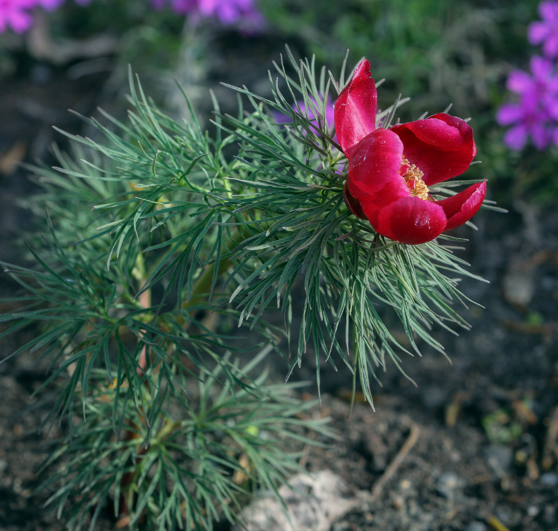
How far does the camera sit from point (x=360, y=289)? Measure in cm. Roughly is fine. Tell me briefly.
Judging by eye, point (x=360, y=289) is 31 cm from the camera.
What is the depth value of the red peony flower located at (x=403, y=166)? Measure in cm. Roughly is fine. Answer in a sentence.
The red peony flower located at (x=403, y=166) lies at roughly 31 cm from the camera.
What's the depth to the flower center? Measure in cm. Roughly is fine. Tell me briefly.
The flower center sits 31 cm from the camera.
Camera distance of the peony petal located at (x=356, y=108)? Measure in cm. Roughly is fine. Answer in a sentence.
The distance from the camera to the peony petal located at (x=356, y=108) is 31 cm.
